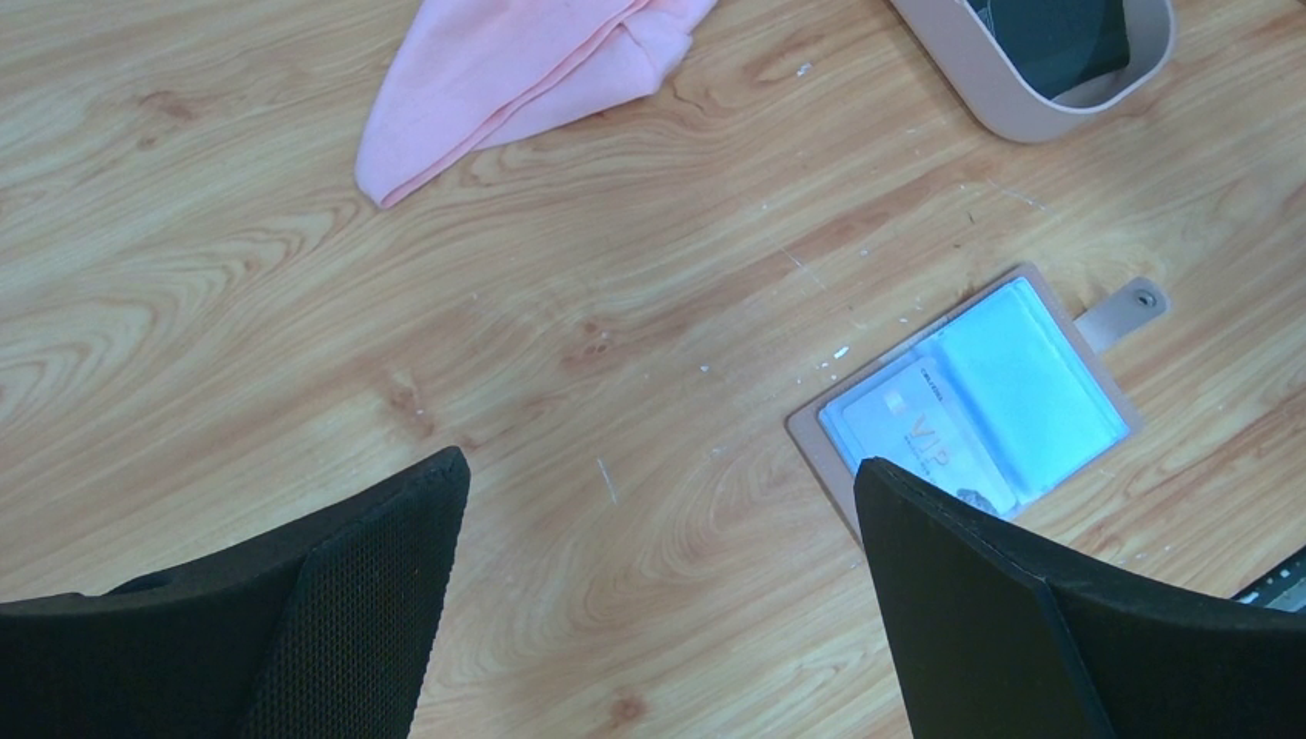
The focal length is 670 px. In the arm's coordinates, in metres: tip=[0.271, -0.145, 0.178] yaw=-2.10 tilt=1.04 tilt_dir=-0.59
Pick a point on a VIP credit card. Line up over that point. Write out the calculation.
VIP credit card: at (904, 422)
Spot straight below the gripper: (624, 471)
Error right in the picture ~ 0.135 m
Error up in the picture ~ 0.026 m
Picture right, in the arm's axes = (cos(yaw), sin(yaw)) = (cos(-2.10), sin(-2.10)) = (-0.505, -0.863)
Picture up, in the arm's axes = (-sin(yaw), cos(yaw)) = (0.863, -0.505)
Move = error right * picture right + error up * picture up = 0.135 * (-0.505, -0.863) + 0.026 * (0.863, -0.505) = (-0.046, -0.130) m
New position = tip + move = (0.271, -0.145) + (-0.046, -0.130) = (0.225, -0.275) m
Length of the move = sqrt((-0.046)**2 + (-0.130)**2) = 0.138 m
Already lined up (within 0.02 m)? 0.138 >= 0.02, so no
